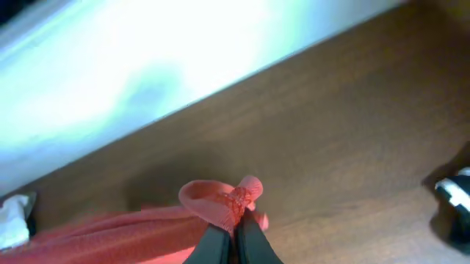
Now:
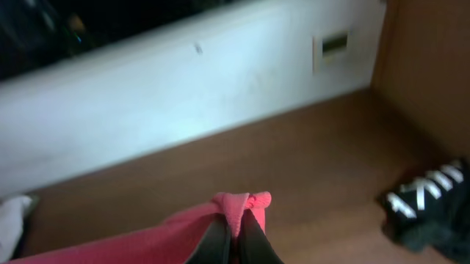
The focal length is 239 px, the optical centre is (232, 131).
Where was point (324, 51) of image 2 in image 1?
out of view
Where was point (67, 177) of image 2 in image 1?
[57, 166]
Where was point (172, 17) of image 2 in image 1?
out of view
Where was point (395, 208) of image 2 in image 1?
[454, 201]
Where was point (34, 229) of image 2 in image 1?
[40, 228]
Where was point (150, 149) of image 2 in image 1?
[135, 126]
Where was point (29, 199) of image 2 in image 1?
[25, 197]
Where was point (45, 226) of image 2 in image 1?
[49, 224]
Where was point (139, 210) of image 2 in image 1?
[136, 203]
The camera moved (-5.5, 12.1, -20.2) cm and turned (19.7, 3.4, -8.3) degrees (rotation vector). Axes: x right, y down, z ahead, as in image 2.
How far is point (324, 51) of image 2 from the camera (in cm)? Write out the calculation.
Same point in image 1: out of view, so can't triangulate
Depth by eye ≈ 75.6 cm
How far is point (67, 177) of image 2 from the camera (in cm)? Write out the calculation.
Same point in image 1: (57, 166)
Lens distortion: small
With the camera's turn undone = (57, 166) rotated by (-19.7, -3.4, 8.3) degrees = (4, 230)
Disparity in x = 4 - 67 = -63 px
Pixels from centre = 4 - 232 = -228 px
Depth = (focal length · move right - pixels from centre · move ahead) / disparity = (239 · (-5.5) - (-228) · (-20.2)) / (-63) = (-1314.5 - 4605.6) / (-63) = -5920.1 / (-63) = 94.0 cm
